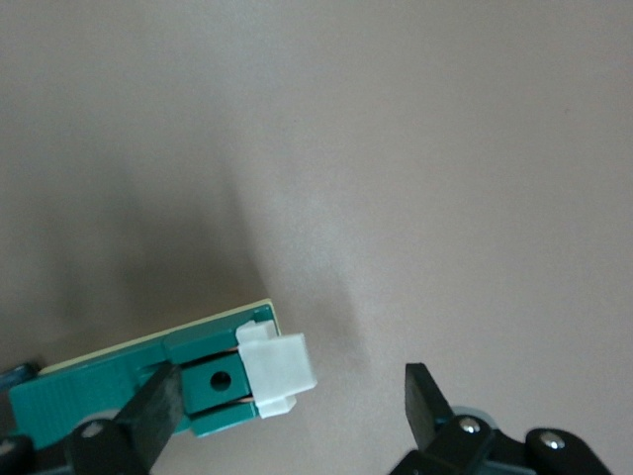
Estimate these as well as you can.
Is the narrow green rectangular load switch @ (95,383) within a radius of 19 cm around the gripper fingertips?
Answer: Yes.
